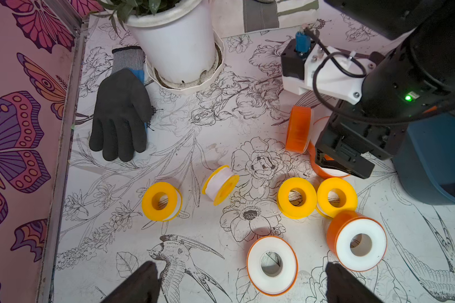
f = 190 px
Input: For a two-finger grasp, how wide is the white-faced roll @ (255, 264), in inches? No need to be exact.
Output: Around 3 inches, I'd say.
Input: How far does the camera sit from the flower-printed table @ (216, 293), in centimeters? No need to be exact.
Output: Its depth is about 28 centimeters.
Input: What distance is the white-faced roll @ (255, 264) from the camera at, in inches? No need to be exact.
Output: It's about 11 inches away.
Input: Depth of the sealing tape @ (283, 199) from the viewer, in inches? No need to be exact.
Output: It's 12 inches away.
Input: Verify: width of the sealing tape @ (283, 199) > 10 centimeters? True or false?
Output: False.
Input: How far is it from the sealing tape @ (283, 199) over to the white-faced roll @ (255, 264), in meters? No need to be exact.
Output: ~0.10 meters
